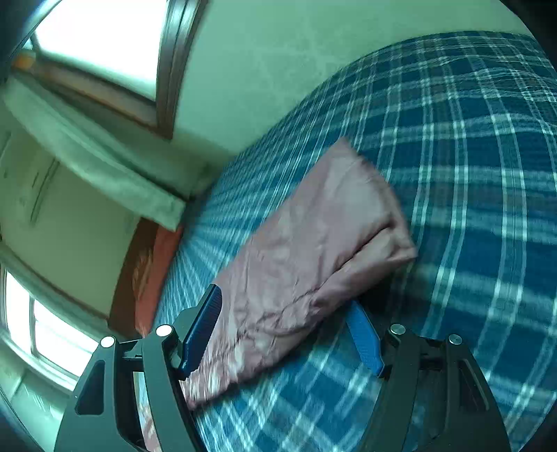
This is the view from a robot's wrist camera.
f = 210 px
- pixel column 180, row 233 depth (from camera): 54.5 inches
- distance camera to pixel column 287, row 108: 18.7 inches
- lens-to-pixel column 284, row 103 distance: 18.2 inches
